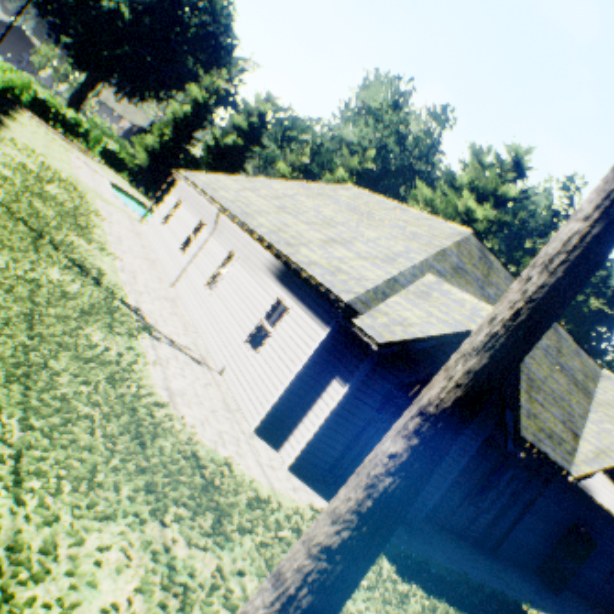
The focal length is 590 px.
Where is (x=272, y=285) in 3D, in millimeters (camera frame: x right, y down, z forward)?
(-828, -543, 16095)

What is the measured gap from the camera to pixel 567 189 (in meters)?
73.7

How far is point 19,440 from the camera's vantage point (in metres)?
7.00

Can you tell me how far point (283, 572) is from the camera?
5.48 meters

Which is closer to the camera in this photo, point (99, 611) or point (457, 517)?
point (99, 611)

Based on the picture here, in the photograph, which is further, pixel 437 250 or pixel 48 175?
pixel 48 175

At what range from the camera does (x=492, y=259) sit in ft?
64.0

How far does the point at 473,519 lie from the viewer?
1632cm

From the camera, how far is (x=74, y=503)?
6494mm

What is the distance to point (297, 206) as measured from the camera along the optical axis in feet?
74.4

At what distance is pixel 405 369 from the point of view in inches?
483

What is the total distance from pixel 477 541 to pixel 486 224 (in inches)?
1531

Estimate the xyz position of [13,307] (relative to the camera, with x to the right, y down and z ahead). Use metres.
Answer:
(-4.82, 0.05, 10.68)

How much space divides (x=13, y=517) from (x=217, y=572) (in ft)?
7.78

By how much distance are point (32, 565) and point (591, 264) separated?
558 centimetres

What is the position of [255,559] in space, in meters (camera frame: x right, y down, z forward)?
(-0.65, 3.38, 7.76)

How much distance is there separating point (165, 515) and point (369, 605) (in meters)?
3.46

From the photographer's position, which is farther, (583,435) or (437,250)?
(583,435)

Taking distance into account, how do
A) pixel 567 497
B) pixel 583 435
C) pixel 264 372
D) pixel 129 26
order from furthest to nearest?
pixel 129 26 → pixel 583 435 → pixel 567 497 → pixel 264 372

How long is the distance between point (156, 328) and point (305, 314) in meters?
4.06

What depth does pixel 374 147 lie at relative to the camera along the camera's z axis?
66.7 metres

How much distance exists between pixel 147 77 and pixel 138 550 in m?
67.2

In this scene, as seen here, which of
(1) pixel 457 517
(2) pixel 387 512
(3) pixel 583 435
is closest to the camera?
(2) pixel 387 512
